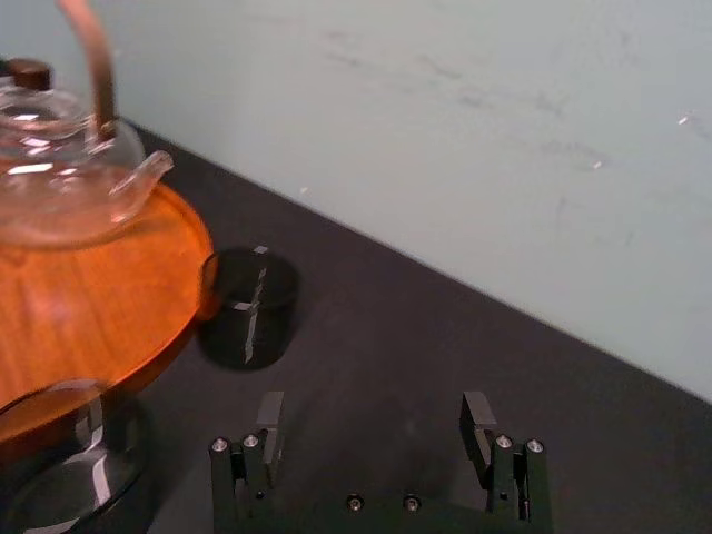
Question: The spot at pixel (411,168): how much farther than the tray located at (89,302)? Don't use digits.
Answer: five inches

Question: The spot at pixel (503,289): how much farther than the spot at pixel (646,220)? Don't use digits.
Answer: three inches

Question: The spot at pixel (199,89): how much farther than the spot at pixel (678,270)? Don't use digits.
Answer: five inches

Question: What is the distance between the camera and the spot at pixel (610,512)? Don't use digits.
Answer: eleven inches

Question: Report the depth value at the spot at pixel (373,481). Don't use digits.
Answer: ten inches

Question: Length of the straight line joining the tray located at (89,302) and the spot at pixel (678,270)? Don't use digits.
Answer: nineteen inches

